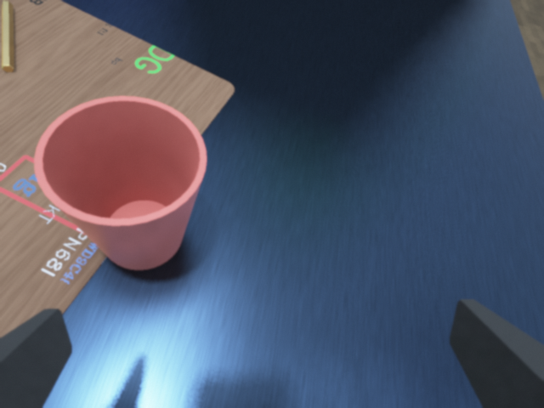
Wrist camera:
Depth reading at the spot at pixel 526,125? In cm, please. 37.4 centimeters.
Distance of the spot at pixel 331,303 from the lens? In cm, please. 22.9 centimeters.
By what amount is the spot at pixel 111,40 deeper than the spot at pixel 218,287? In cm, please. 8.4 centimeters.
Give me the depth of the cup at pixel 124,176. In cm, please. 20.8 centimeters.
